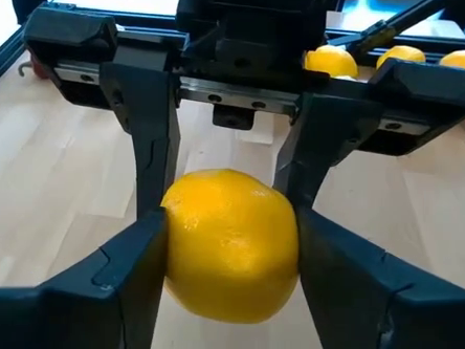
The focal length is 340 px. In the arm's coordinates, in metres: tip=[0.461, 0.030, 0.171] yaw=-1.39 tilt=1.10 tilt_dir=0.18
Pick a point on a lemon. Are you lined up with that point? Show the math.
Lemon: at (230, 245)
Going straight down, the gripper lands at: (234, 222)
Offset right in the image ≈ -0.003 m
Offset up in the image ≈ -0.015 m
Image right, in the arm's axes = (cos(yaw), sin(yaw)) = (cos(-1.39), sin(-1.39)) = (0.180, -0.984)
Image up, in the arm's axes = (-sin(yaw), cos(yaw)) = (0.984, 0.180)
Move = offset right × image right + offset up × image up = -0.003 × (0.180, -0.984) + (-0.015) × (0.984, 0.180) = (-0.015, 0.000) m
Goal = tip + move = (0.461, 0.030) + (-0.015, 0.000) = (0.446, 0.030) m
Distance to move = √((-0.015)² + 0.000²) = 0.015 m
Lined up (within 0.02 m)? 0.015 < 0.02, so yes
